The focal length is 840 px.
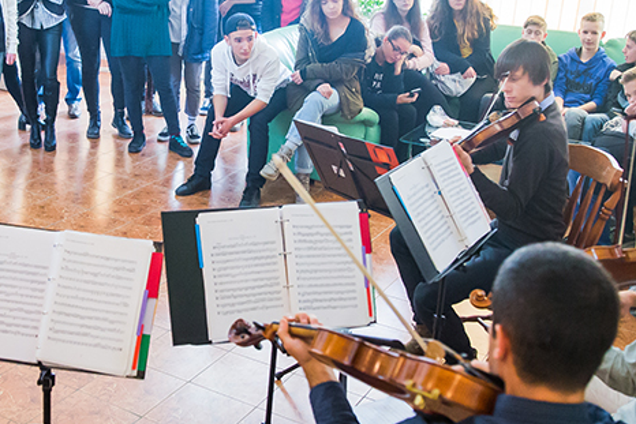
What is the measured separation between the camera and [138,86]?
5522 millimetres

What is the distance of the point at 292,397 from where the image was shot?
3035 millimetres

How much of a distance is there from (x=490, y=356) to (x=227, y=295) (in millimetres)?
782

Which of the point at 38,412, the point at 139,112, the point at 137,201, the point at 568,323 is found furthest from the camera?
the point at 139,112

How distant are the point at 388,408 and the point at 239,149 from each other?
10.7 feet

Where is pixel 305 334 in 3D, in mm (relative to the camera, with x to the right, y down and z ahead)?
(-28, 253, 1731)

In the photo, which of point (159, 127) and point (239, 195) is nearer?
point (239, 195)

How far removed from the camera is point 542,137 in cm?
295

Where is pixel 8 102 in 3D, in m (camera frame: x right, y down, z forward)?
(-2.51, -0.89, 6.64)

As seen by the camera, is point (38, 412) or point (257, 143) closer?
point (38, 412)

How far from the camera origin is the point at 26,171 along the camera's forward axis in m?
5.04

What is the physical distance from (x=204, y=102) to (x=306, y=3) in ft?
6.24

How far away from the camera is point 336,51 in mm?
5059

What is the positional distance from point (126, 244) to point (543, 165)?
5.27 ft

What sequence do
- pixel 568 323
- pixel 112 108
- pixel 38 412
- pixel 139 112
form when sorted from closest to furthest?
pixel 568 323
pixel 38 412
pixel 139 112
pixel 112 108

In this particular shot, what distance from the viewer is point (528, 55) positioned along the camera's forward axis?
116 inches

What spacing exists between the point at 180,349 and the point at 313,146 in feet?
3.55

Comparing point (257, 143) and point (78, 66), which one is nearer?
point (257, 143)

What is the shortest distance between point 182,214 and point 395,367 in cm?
77

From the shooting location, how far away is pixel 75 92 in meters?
6.49

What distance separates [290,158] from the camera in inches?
202

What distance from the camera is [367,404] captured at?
9.91ft

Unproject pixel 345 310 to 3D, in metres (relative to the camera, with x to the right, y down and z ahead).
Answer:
(0.07, 0.25, 2.15)
